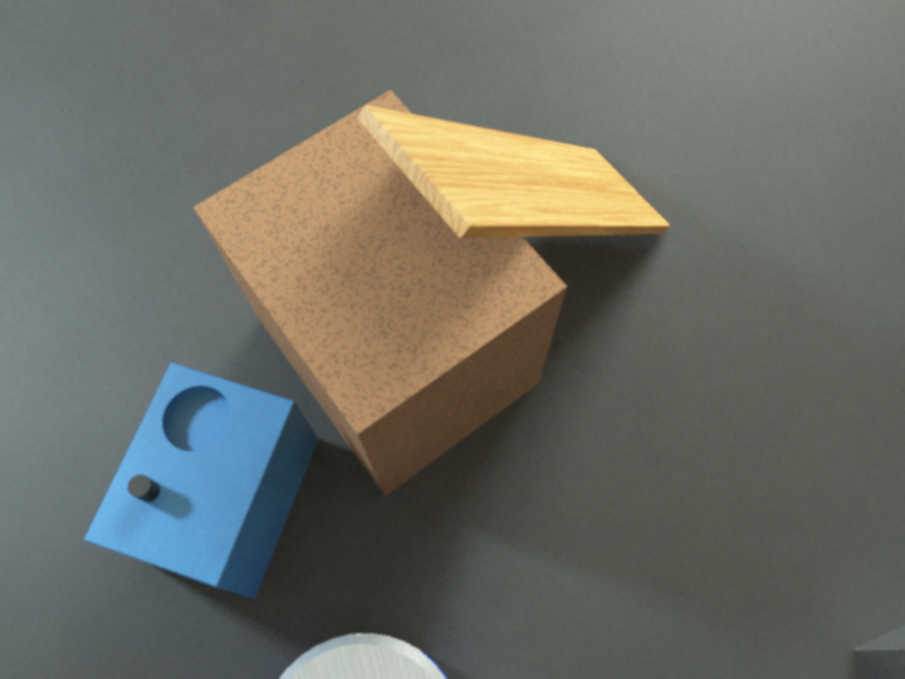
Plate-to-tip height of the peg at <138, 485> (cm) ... 1.1
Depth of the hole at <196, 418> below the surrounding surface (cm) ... 0.8
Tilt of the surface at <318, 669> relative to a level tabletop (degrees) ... 0
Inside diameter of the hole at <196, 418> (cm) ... 2.9
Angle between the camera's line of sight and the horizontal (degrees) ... 68
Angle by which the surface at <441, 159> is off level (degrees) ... 46
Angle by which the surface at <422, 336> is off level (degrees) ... 0
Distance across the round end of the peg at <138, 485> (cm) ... 0.9
